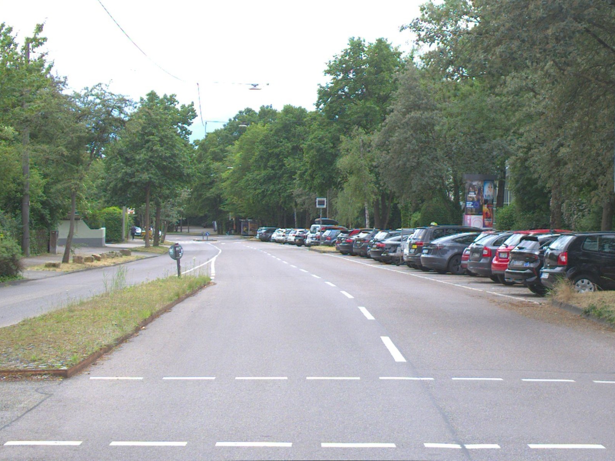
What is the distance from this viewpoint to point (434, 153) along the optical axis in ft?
218

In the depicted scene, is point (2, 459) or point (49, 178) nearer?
point (2, 459)

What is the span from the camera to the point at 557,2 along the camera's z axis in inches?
793

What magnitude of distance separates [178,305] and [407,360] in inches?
337

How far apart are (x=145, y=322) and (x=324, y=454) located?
967cm

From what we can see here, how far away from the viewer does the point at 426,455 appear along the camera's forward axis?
8.65m

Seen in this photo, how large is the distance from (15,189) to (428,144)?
68.9ft

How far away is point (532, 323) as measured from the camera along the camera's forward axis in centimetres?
2048

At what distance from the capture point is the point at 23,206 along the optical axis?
55778 millimetres

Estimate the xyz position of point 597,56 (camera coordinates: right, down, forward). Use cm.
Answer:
(511, -305, 2311)

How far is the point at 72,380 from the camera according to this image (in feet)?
41.4

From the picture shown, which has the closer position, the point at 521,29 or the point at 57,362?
the point at 57,362

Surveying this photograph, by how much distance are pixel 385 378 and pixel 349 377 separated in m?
0.37

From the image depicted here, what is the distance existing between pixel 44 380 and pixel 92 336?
3.15 metres

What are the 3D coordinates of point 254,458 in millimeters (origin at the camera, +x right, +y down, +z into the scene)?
(-342, 1448, 8431)

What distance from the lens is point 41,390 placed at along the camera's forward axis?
12006mm

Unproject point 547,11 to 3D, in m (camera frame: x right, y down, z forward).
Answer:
(3.68, -3.33, 20.10)

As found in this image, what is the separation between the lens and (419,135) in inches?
2588

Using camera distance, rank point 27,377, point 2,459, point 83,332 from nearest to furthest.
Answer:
point 2,459 < point 27,377 < point 83,332

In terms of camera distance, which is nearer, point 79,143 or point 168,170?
point 79,143

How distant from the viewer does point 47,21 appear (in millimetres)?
30062

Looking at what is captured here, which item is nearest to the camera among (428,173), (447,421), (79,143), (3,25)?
(447,421)

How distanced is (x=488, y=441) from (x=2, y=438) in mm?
3385
